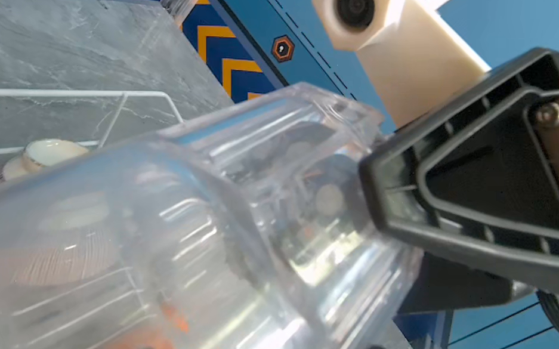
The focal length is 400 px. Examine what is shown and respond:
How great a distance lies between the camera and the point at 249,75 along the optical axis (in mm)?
753

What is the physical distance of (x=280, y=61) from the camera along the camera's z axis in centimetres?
71.8

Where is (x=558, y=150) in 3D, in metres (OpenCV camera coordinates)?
(0.080, -0.007, 0.119)

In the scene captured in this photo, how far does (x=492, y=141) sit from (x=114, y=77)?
490 millimetres

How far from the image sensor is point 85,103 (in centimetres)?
45.2

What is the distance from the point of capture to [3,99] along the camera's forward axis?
379 millimetres

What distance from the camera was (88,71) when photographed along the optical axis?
0.483m

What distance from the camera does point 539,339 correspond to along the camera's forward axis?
2.147 ft

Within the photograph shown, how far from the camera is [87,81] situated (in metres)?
0.474

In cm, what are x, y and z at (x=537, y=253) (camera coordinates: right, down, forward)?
(6.3, 1.8, 10.4)

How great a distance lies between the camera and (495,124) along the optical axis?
0.407 feet

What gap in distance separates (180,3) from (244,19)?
0.136 meters

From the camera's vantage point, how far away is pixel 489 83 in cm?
11.2

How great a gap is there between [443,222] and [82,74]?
48.5 centimetres

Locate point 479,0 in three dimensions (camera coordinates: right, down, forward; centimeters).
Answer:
(28.3, -23.3, 56.6)
